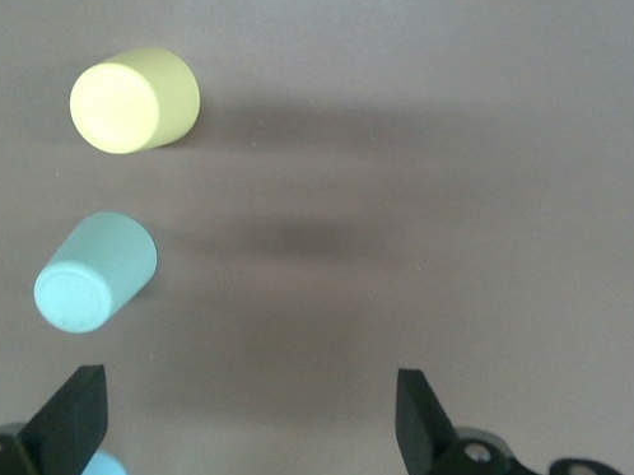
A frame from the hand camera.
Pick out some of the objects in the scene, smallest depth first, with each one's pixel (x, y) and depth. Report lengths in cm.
yellow cup: [136, 99], 30.2 cm
light blue cup: [108, 257], 36.1 cm

